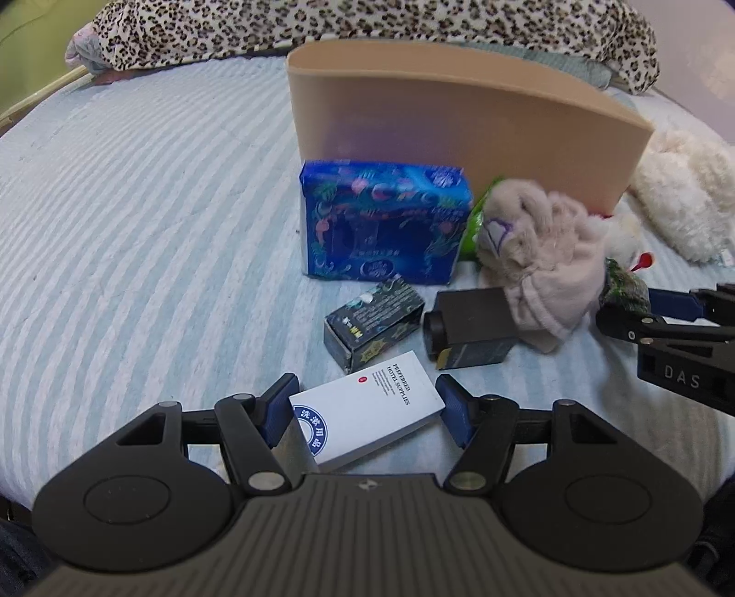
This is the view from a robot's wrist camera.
Give me the depth of the tan bin located at (459, 123).
1. 8.6 centimetres
2. 32.4 centimetres
3. 16.7 centimetres
3
How far does the striped bed cover located at (137, 229) sit from the tan bin located at (459, 123)?
1. 14.0 centimetres
2. 24.7 centimetres
3. 43.6 centimetres
2
Between the spot at (133, 441) and the spot at (236, 404), what's closest to the camera?
1. the spot at (236, 404)
2. the spot at (133, 441)
2
How far does the spot at (528, 366) lie from the point of view of this shot?
1. 28.9 centimetres
2. 17.8 centimetres
3. 6.8 centimetres
4. 11.0 centimetres
2
depth from camera for the striped bed cover located at (137, 229)
1. 14.5 centimetres
2. 22.7 centimetres
3. 35.4 centimetres
4. 55.4 centimetres
2
dist the spot at (124, 231) to the spot at (463, 36)?
1. 31.7 centimetres
2. 145.3 centimetres
3. 311.2 centimetres
4. 67.8 centimetres
4
What is the depth value of the spot at (463, 36)?
1. 51.8 centimetres
2. 24.1 centimetres
1
What's the depth to the spot at (124, 231)?
1. 22.5 centimetres
2. 14.1 centimetres
1
